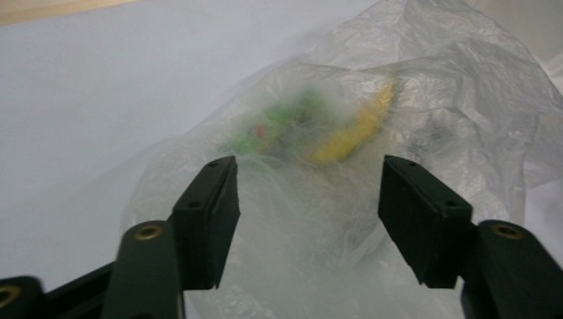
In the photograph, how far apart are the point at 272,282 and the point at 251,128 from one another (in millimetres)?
135

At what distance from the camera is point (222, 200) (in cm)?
8.2

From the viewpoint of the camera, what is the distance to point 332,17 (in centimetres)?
39.5

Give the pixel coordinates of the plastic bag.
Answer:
(399, 85)

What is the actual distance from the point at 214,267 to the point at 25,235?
18.7cm

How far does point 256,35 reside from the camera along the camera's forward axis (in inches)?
13.23

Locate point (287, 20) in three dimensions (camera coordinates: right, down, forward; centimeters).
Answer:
(0.7, -17.7, 36.5)

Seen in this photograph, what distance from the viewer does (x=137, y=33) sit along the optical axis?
0.945ft

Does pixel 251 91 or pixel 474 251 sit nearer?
pixel 474 251

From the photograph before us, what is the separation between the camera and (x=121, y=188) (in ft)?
0.708

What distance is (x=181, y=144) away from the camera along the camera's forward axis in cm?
24.5

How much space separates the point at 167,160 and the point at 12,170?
0.103 m

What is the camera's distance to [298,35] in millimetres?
357

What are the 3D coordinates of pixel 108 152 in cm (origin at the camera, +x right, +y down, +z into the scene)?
(-13.7, -0.6, 22.6)

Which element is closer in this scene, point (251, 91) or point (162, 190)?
point (162, 190)

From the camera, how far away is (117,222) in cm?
20.4

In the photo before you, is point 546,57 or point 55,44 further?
point 546,57

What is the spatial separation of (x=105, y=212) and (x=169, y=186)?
4.6 cm
